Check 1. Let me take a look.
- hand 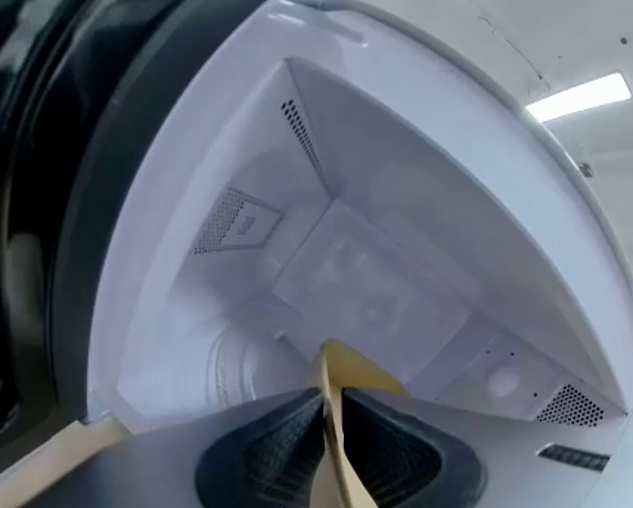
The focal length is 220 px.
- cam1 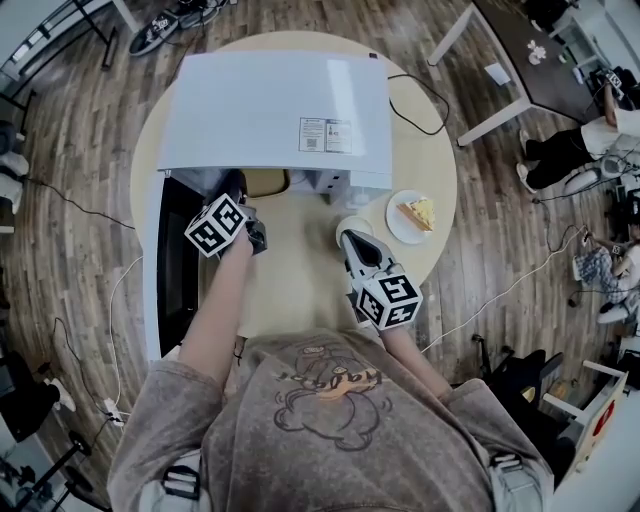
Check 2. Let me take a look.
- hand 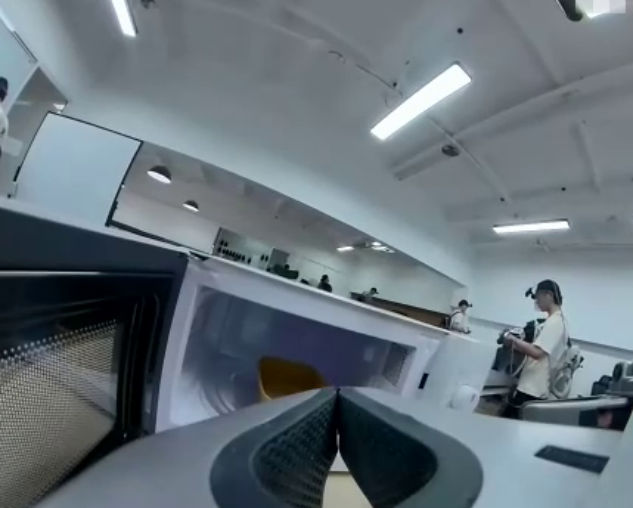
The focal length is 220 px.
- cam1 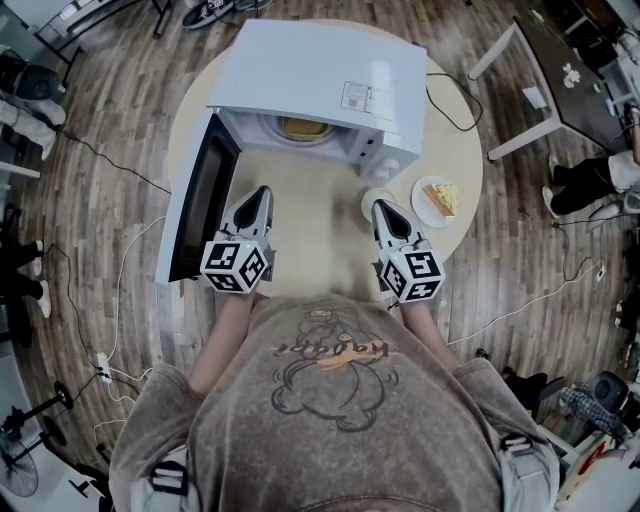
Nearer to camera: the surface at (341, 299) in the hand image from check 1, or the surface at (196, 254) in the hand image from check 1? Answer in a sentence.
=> Weighing the surface at (341, 299) in the hand image from check 1 against the surface at (196, 254) in the hand image from check 1 for camera distance, the nearer is the surface at (196, 254) in the hand image from check 1.
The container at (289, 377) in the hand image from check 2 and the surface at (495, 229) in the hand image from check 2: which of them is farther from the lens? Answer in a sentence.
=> Of the container at (289, 377) in the hand image from check 2 and the surface at (495, 229) in the hand image from check 2, the more remote from the camera is the surface at (495, 229) in the hand image from check 2.
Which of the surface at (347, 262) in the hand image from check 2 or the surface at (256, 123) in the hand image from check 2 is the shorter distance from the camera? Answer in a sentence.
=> Comparing the surface at (347, 262) in the hand image from check 2 and the surface at (256, 123) in the hand image from check 2, the smaller distance from the camera belongs to the surface at (256, 123) in the hand image from check 2.
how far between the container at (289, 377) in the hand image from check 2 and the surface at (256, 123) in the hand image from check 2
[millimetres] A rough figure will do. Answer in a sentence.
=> The Euclidean distance from the container at (289, 377) in the hand image from check 2 to the surface at (256, 123) in the hand image from check 2 measures 3191 millimetres.
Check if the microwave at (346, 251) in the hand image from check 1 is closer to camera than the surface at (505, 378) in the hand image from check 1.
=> No.
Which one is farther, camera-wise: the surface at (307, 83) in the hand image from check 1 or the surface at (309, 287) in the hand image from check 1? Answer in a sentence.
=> Seen from the camera, of the surface at (307, 83) in the hand image from check 1 and the surface at (309, 287) in the hand image from check 1 the further one is the surface at (309, 287) in the hand image from check 1.
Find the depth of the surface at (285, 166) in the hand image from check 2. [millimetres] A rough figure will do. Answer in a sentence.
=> The range from the camera to the surface at (285, 166) in the hand image from check 2 is 2932 millimetres.
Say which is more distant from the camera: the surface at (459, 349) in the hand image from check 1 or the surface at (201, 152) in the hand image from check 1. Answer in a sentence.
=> Between the surface at (459, 349) in the hand image from check 1 and the surface at (201, 152) in the hand image from check 1, the more distant from the lens is the surface at (459, 349) in the hand image from check 1.
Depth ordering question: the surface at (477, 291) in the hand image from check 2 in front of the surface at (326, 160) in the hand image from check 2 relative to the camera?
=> No.
